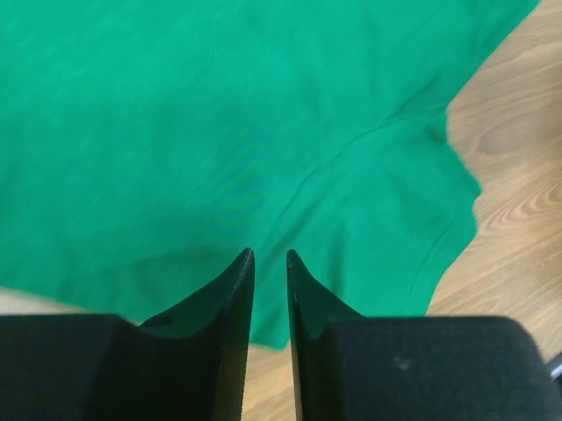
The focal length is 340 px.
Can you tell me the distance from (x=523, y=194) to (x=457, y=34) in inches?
6.10

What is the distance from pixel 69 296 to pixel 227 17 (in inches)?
6.07

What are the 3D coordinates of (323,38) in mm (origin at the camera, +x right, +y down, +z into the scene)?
(23, -99, 191)

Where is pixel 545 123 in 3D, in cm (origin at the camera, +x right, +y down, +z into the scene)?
(22.9, -8.0, 29.7)

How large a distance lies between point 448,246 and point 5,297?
10.93 inches

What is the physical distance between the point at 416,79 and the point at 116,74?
180mm

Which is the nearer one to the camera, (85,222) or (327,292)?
(327,292)

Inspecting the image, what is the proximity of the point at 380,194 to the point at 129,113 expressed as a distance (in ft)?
0.513

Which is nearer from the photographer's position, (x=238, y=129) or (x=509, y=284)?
(x=238, y=129)

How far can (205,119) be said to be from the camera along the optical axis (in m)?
0.170

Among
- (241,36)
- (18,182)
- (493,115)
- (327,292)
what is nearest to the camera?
(327,292)

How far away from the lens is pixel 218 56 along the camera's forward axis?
0.168 metres

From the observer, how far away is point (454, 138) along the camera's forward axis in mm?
251

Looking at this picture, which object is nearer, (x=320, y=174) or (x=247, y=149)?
(x=247, y=149)

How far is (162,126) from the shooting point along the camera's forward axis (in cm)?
16.3

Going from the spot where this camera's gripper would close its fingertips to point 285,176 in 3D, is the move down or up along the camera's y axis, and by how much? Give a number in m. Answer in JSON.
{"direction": "up", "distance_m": 0.040}

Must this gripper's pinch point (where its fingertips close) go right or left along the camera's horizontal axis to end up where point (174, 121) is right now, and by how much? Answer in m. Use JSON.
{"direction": "left", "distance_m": 0.046}

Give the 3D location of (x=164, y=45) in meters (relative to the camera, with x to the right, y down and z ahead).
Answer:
(-0.055, -0.078, 0.157)

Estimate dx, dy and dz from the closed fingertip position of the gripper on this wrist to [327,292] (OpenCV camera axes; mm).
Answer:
(19, 4, -51)

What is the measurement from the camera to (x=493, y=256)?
0.296 m

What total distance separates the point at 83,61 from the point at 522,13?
30.4cm

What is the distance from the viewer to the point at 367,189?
0.222 m

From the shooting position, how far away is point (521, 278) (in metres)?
0.321

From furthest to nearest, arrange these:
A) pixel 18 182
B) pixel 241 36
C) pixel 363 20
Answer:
1. pixel 363 20
2. pixel 241 36
3. pixel 18 182

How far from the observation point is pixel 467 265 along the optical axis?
0.283 metres

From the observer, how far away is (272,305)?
8.14 inches

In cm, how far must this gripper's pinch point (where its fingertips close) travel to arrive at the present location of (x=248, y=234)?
4.4
